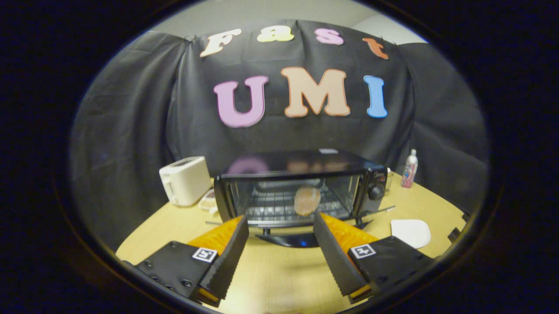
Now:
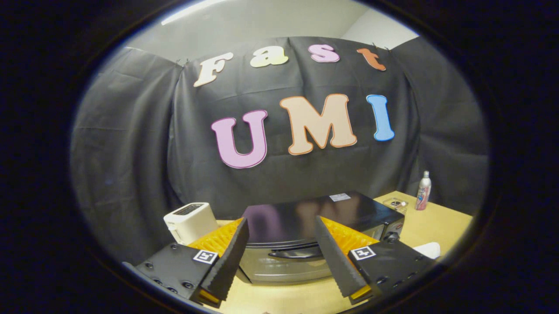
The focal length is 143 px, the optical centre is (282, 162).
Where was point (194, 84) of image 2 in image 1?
[201, 54]
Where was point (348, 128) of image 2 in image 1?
[342, 100]
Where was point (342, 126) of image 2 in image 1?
[337, 97]
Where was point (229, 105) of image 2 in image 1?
[232, 72]
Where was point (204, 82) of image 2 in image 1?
[210, 53]
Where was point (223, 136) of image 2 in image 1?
[224, 97]
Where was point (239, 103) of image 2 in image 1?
[242, 70]
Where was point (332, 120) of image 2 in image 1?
[328, 90]
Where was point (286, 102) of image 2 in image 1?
[287, 71]
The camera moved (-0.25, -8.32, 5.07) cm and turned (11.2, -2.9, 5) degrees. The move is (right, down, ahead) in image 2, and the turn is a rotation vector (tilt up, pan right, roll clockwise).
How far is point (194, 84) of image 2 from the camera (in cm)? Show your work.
Same point in image 1: (201, 54)
Lens distortion: too large to triangulate
Depth by eye ≈ 67.0 cm
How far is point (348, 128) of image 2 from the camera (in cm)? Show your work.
Same point in image 1: (342, 100)
Lens distortion: too large to triangulate
Depth by eye ≈ 63.5 cm
